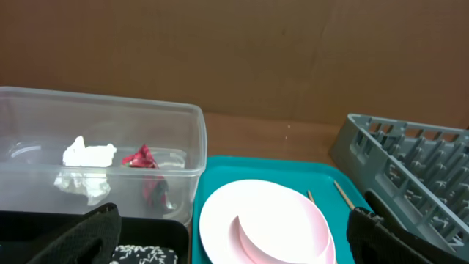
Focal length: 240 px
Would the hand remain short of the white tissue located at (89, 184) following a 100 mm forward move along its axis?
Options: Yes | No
Yes
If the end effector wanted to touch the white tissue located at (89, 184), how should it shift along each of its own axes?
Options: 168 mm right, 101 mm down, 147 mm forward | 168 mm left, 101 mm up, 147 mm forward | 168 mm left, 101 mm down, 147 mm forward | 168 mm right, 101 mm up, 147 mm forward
168 mm left, 101 mm down, 147 mm forward
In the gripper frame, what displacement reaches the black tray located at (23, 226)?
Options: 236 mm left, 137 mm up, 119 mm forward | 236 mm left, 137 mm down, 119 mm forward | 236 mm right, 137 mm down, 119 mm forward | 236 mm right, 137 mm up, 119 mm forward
236 mm left, 137 mm down, 119 mm forward
